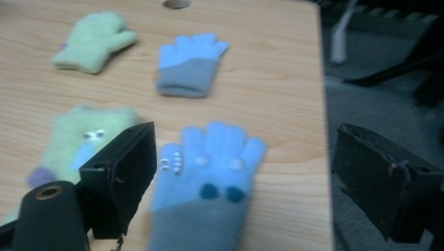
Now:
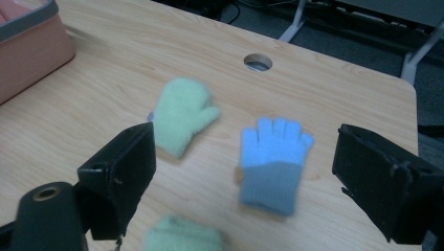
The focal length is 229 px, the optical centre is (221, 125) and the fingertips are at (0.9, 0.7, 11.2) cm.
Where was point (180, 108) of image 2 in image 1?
[94, 33]
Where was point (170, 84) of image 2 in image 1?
[83, 18]
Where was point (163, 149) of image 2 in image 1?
[77, 64]
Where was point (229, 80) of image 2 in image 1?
[149, 17]
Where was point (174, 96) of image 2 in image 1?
[88, 26]
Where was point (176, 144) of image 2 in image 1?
[90, 59]
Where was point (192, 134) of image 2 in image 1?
[108, 52]
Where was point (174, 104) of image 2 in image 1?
[88, 31]
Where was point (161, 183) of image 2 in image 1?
[78, 94]
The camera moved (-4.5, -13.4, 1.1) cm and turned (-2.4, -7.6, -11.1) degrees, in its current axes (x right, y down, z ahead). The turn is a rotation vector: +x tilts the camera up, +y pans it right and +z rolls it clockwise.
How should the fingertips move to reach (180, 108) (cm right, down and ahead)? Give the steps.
Same point in image 1: (94, 33)
Lens distortion: small
Without the rotation = (94, 33) rotated by (2.4, 7.6, 11.1) degrees = (149, 8)
Parallax in y = 8 - 108 = -100 px
Pixels from centre = 8 - 125 = -117 px
Depth = (focal length * move down - pixels from centre * move ahead) / parallax = (229 * (-13.4) - (-117) * 1.1) / (-100) = (-3068.6 - (-128.7)) / (-100) = -2939.9 / (-100) = 29.4 cm
Right of the camera = (x - centre x) * depth / focal length = (180 - 221) * 29.4 / 229 = -5.3 cm
Down from the camera = (y - centre y) * depth / focal length = (108 - 125) * 29.4 / 229 = -2.2 cm
From the fingertips = (right, down, depth) - fingertips = (-5.3, -2.2, 29.4) - (0.9, 0.7, 11.2) = (-6.2, -2.9, 18.2) cm
Would closing now pinch that exact spot? no
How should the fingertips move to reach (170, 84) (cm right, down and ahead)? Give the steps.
Same point in image 1: (83, 18)
Lens distortion: small
Without the rotation = (83, 18) rotated by (2.4, 7.6, 11.1) degrees = (141, -8)
Parallax in y = -8 - 84 = -92 px
Pixels from centre = -8 - 125 = -133 px
Depth = (focal length * move down - pixels from centre * move ahead) / parallax = (229 * (-13.4) - (-133) * 1.1) / (-92) = (-3068.6 - (-146.3)) / (-92) = -2922.3 / (-92) = 31.8 cm
Right of the camera = (x - centre x) * depth / focal length = (170 - 221) * 31.8 / 229 = -7.1 cm
Down from the camera = (y - centre y) * depth / focal length = (84 - 125) * 31.8 / 229 = -5.7 cm
From the fingertips = (right, down, depth) - fingertips = (-7.1, -5.7, 31.8) - (0.9, 0.7, 11.2) = (-8.0, -6.4, 20.6) cm
Would closing now pinch that exact spot? no
